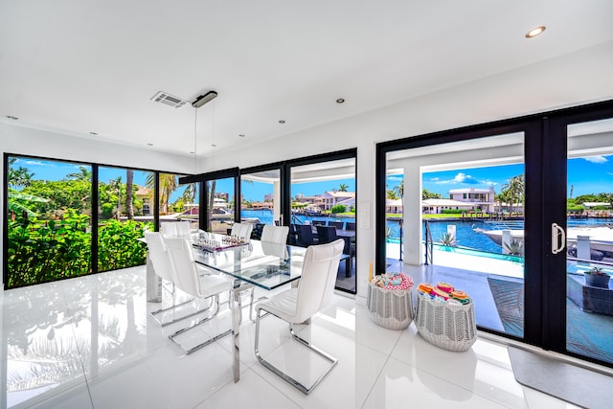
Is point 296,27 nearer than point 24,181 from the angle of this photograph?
Yes

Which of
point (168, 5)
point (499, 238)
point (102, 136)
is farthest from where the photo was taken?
point (102, 136)

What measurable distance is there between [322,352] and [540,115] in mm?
2927

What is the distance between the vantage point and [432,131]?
2.61 meters

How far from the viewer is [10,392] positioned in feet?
5.45

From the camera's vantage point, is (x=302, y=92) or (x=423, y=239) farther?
(x=423, y=239)

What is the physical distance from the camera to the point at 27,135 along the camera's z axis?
3.69 metres

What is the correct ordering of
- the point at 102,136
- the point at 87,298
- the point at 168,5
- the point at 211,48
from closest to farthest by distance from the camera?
the point at 168,5 → the point at 211,48 → the point at 87,298 → the point at 102,136

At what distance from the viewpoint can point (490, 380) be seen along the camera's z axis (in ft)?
5.72

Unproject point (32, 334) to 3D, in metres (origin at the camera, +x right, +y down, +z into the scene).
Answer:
(-2.86, 1.36, 2.36)

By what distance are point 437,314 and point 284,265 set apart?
4.95 feet

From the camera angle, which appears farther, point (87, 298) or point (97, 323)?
point (87, 298)

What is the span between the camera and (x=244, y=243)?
3.20 metres

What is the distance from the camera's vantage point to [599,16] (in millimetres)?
1559

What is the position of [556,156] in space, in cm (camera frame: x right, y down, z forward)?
(221, -42, 201)

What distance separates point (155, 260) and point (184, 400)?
4.94 feet

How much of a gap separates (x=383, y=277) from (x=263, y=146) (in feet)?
10.5

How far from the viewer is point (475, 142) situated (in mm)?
2541

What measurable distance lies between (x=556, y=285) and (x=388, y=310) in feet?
4.83

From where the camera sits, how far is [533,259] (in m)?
2.12

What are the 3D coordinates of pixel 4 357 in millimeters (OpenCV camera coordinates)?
(-2669, 1353, 1999)

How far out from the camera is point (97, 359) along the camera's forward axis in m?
1.99

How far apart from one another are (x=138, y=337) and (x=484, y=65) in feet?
14.0
